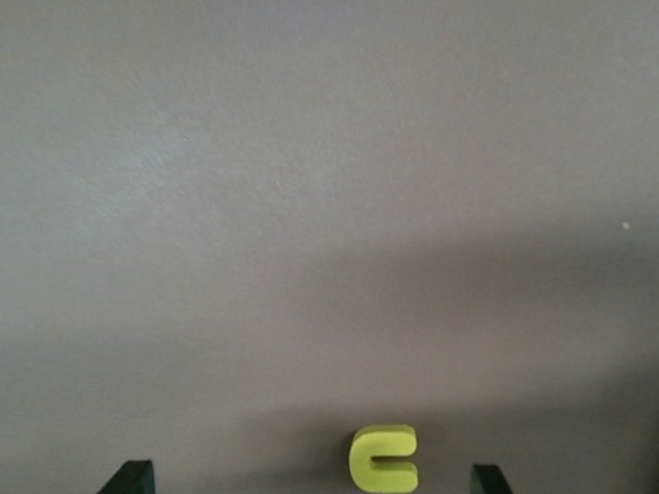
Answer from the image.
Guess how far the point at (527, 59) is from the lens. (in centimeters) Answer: roughly 18.4 centimeters
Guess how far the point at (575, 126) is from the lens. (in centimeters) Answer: roughly 18.3 centimeters
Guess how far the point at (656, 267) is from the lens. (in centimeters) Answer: roughly 18.2 centimeters
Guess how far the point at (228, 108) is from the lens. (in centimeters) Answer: roughly 20.0 centimeters
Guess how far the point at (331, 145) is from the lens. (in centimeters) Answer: roughly 19.5 centimeters
